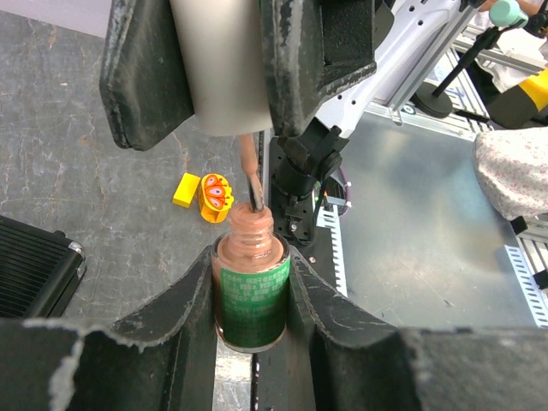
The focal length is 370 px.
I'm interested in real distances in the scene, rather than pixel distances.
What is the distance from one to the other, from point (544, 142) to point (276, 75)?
0.84 meters

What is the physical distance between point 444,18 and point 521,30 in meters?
1.00

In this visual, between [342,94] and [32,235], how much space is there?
37.9cm

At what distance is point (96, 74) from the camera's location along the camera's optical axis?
0.61m

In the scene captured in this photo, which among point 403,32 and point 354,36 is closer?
point 354,36

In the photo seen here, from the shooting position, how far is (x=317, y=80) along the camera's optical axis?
0.272 feet

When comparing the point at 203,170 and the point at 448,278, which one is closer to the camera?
the point at 203,170

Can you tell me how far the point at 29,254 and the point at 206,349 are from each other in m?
0.33

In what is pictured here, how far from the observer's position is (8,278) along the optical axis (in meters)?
0.33

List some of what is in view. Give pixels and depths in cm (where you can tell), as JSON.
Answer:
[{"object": "yellow block", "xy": [186, 189], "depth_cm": 51.8}, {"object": "polish bottle", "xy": [255, 300], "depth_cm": 10.9}, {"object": "brush stem", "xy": [248, 167]}]

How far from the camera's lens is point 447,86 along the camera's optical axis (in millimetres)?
967

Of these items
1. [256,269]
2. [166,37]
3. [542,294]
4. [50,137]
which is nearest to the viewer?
[166,37]

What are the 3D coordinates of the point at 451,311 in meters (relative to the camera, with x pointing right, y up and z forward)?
(0.267, -0.159, 0.567)

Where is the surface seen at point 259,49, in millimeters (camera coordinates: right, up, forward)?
(-3, 32, 75)

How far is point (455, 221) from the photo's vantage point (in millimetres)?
689

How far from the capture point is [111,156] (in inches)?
20.65

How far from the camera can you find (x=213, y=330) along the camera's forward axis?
114mm

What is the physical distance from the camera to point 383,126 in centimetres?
78.7
